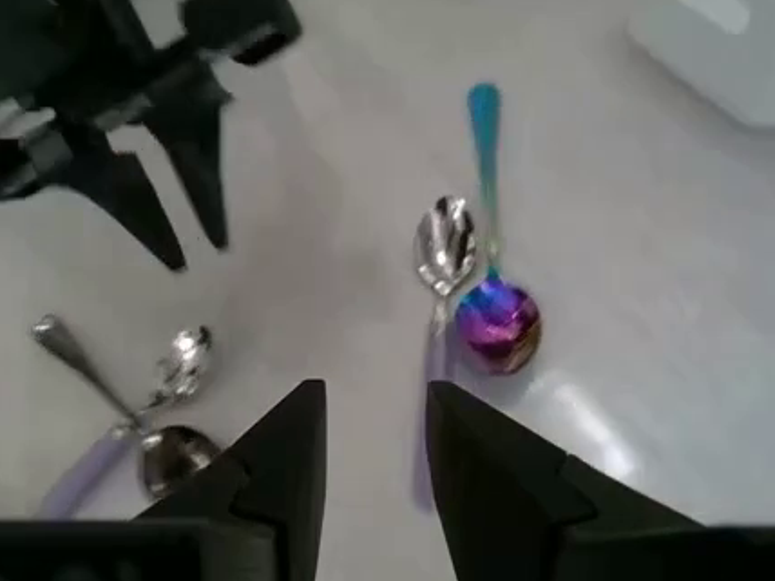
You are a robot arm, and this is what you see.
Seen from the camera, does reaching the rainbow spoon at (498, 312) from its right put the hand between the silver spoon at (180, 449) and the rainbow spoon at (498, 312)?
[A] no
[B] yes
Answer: [A]
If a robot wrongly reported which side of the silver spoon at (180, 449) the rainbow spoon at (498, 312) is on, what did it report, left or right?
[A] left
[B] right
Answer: [A]
